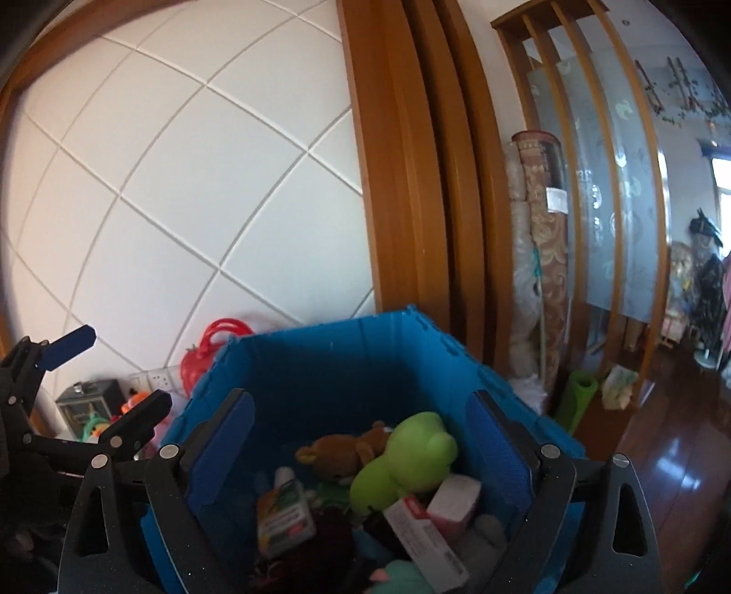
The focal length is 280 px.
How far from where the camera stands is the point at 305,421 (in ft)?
2.043

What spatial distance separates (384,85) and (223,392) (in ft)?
2.818

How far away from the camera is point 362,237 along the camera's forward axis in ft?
2.703

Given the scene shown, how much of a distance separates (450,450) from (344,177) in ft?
2.429

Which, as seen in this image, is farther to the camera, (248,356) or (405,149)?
(405,149)

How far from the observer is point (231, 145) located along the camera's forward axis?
2.081 feet

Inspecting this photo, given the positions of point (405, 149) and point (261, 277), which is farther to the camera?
point (261, 277)

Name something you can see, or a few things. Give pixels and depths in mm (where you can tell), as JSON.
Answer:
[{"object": "brown bear plush", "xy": [343, 454], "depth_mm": 469}, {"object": "green frog plush", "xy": [411, 462], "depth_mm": 331}, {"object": "red bag", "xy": [214, 347]}, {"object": "red-and-white box", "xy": [421, 535]}, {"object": "dark box", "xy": [87, 411]}, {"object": "pink packet", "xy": [457, 502], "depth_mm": 272}]

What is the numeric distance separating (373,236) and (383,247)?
0.039 m

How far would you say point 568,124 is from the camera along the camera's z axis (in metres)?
0.758

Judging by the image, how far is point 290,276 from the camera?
0.786m

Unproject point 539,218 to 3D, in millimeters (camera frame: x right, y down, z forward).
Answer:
(667, -345, 850)

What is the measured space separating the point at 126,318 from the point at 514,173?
4.546 feet

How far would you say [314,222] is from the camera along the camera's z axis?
77.0 cm

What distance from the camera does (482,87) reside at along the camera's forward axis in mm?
649

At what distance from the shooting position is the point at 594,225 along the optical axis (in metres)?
0.858

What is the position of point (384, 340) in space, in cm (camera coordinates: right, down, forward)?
(5.3, 6.4, 61.3)

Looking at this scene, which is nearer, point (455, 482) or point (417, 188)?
point (455, 482)
